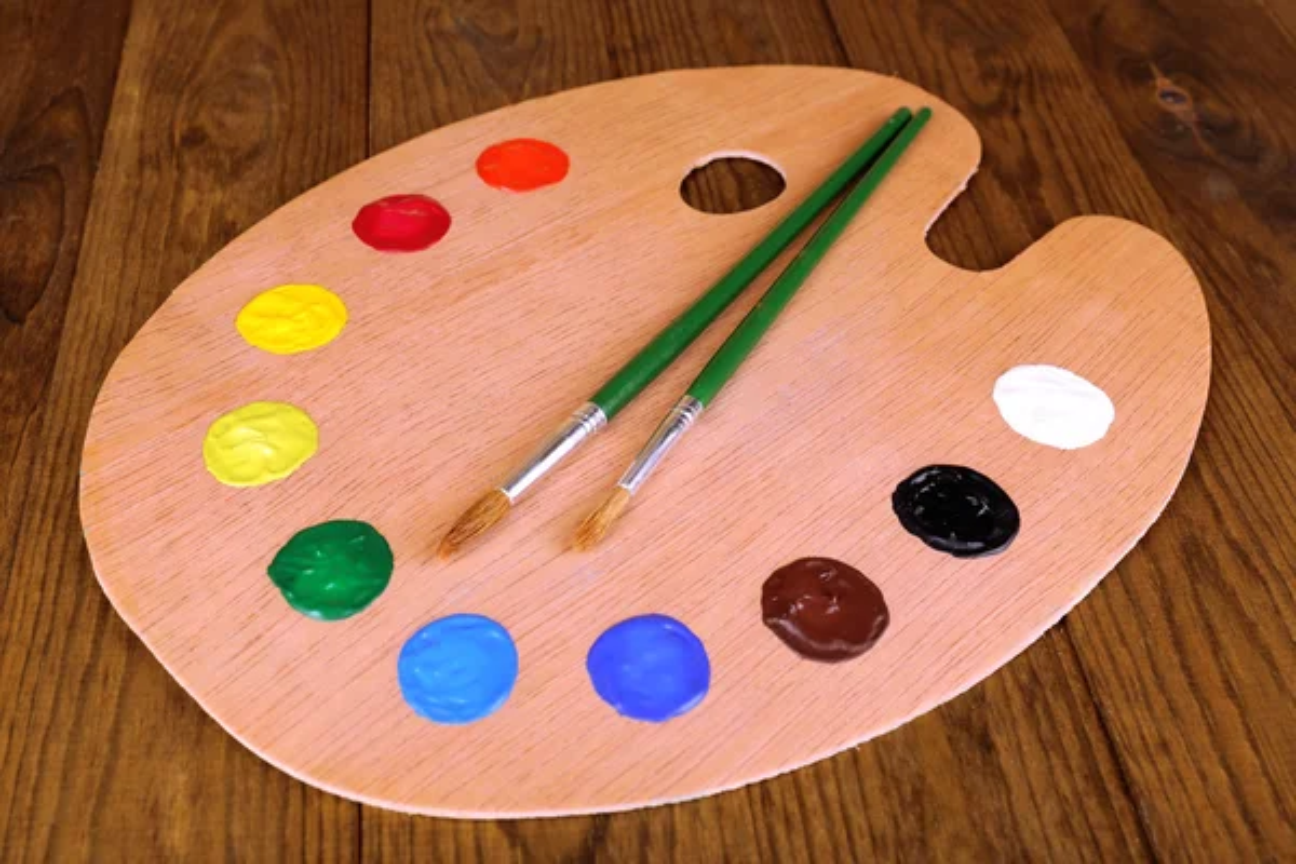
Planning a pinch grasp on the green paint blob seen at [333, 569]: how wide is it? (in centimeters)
2.8 cm
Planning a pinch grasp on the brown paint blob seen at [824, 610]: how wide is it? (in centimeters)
3.0 cm
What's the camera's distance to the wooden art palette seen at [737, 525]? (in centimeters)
51.3 cm
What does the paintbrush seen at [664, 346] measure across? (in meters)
0.007 m
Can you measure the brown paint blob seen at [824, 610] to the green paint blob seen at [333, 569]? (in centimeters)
11.6 cm
